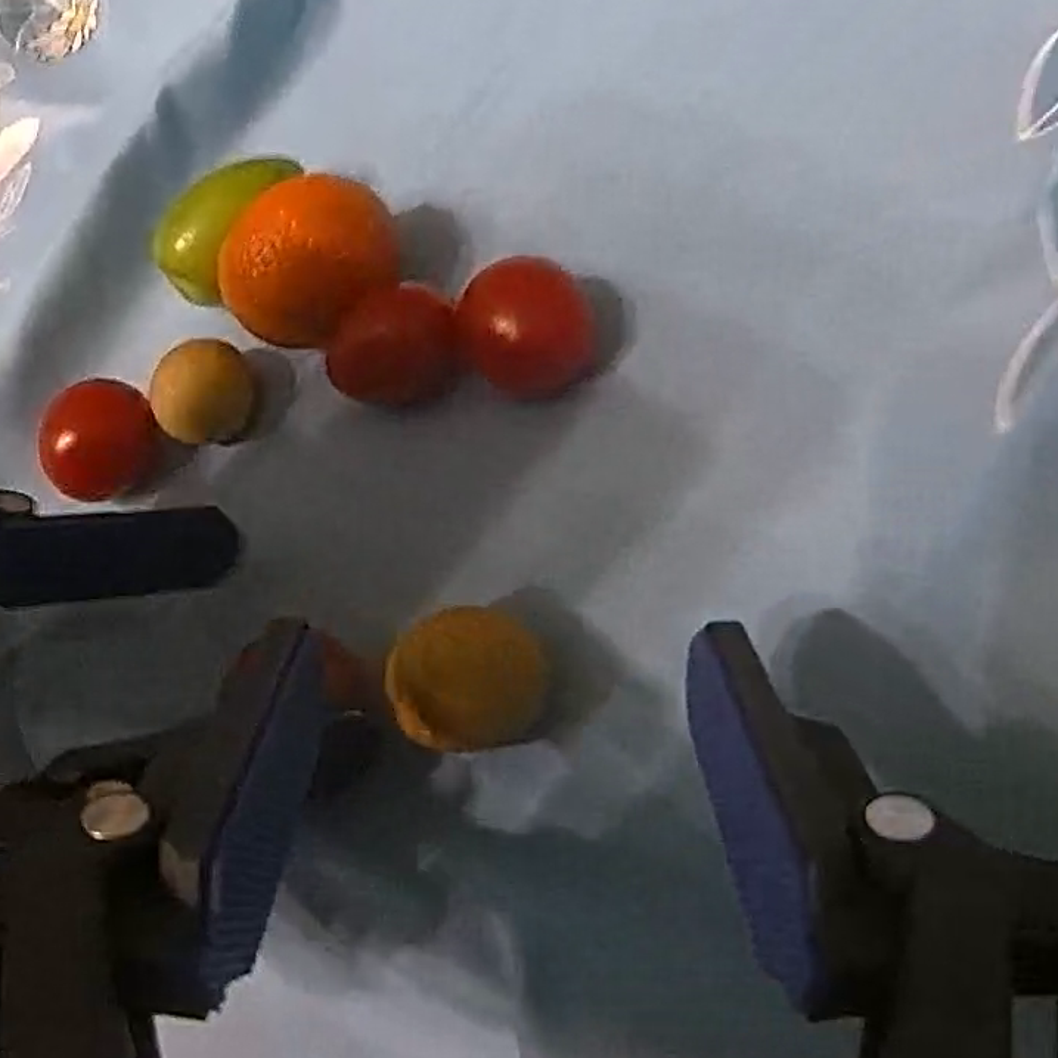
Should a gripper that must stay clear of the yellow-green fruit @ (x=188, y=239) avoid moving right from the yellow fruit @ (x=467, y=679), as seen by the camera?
no
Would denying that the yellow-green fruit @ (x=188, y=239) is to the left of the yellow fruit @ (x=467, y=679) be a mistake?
yes
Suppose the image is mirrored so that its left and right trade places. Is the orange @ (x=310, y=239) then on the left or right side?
right
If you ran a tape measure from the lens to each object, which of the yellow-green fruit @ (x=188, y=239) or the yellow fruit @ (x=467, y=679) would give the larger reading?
the yellow-green fruit
